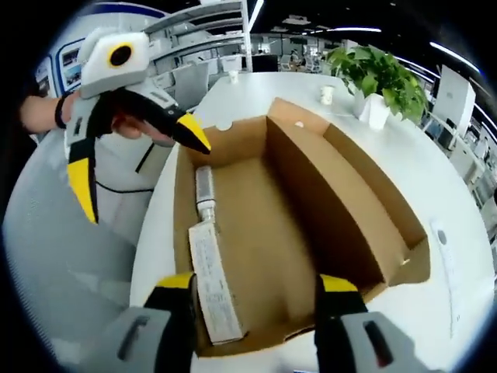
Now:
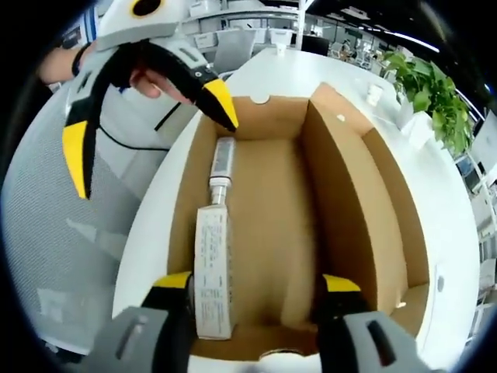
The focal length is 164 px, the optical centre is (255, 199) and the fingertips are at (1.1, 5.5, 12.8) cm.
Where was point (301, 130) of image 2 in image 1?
[266, 146]
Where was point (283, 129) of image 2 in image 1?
[251, 148]
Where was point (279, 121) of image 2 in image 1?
[246, 141]
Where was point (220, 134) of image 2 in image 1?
[197, 165]
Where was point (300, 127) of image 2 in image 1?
[264, 143]
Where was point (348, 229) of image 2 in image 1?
[333, 221]
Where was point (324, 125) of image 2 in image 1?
[285, 135]
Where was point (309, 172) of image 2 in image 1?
[283, 180]
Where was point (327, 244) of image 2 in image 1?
[315, 236]
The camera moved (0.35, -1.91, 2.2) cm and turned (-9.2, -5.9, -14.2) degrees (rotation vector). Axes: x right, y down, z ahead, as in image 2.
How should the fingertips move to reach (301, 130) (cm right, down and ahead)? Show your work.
Same point in image 1: (266, 146)
Lens distortion: too large to triangulate
Estimated depth ≈ 25.5 cm
Right of the camera ≈ 7.9 cm
Down from the camera ≈ -11.7 cm
Offset = (right, down, depth) - fingertips = (7.9, -11.7, 25.5) - (1.1, 5.5, 12.8) = (6.8, -17.2, 12.7) cm
Would the fingertips close on that exact spot? no
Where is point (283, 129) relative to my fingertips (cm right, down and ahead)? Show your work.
Same point in image 1: (251, 148)
Lens distortion: small
Without the rotation = (251, 148) rotated by (9.2, 5.9, 14.2) degrees = (285, 120)
Parallax in y = 120 - 129 = -9 px, too small to triangulate
Estimated depth ≈ 25.5 cm
Right of the camera ≈ 4.8 cm
Down from the camera ≈ -11.8 cm
Offset = (right, down, depth) - fingertips = (4.8, -11.8, 25.5) - (1.1, 5.5, 12.8) = (3.7, -17.3, 12.7) cm
Would the fingertips close on that exact spot? no
